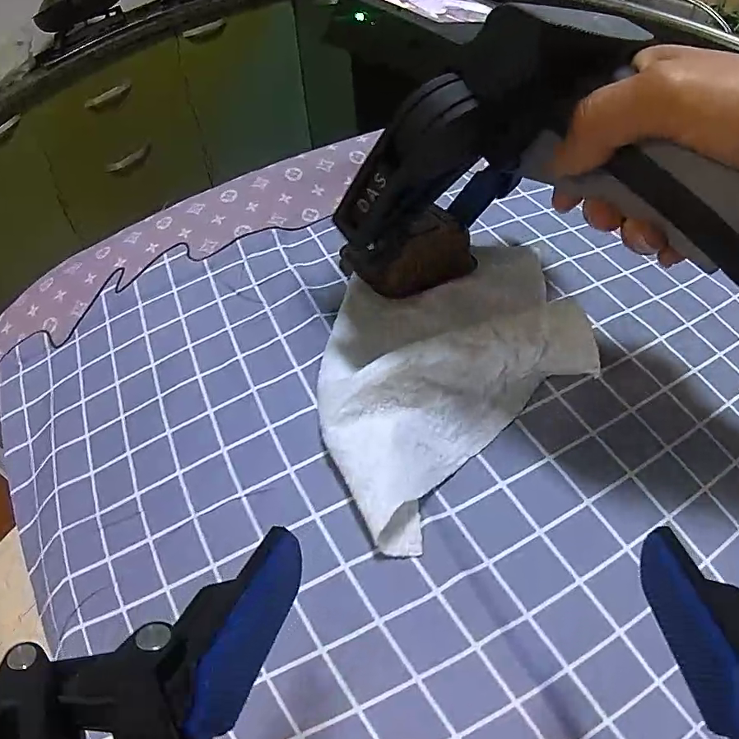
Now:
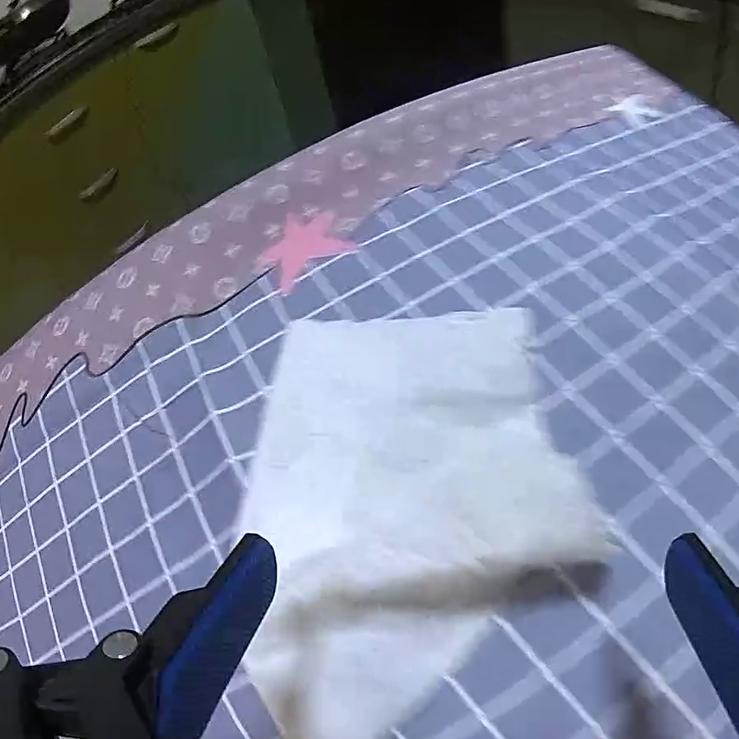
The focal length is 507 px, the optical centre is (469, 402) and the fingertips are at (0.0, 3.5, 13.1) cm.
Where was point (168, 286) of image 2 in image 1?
[265, 206]
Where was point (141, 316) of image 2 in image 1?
[240, 223]
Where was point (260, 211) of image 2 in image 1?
[342, 166]
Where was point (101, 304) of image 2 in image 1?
[204, 211]
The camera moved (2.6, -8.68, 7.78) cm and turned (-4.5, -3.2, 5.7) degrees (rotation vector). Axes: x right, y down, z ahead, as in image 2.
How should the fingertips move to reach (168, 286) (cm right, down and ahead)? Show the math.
Match in image 1: (265, 206)
Lens distortion: too large to triangulate
Depth by eye ≈ 24.4 cm
Right of the camera ≈ -17.0 cm
Down from the camera ≈ -6.5 cm
Offset = (right, down, depth) - fingertips = (-17.0, -6.5, 24.4) - (0.0, 3.5, 13.1) = (-17.0, -10.0, 11.3) cm
Between the fingers? no
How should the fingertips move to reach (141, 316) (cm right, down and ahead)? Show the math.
Match in image 1: (240, 223)
Lens distortion: too large to triangulate
Depth by eye ≈ 23.7 cm
Right of the camera ≈ -18.3 cm
Down from the camera ≈ -4.8 cm
Offset = (right, down, depth) - fingertips = (-18.3, -4.8, 23.7) - (0.0, 3.5, 13.1) = (-18.3, -8.3, 10.6) cm
Between the fingers? no
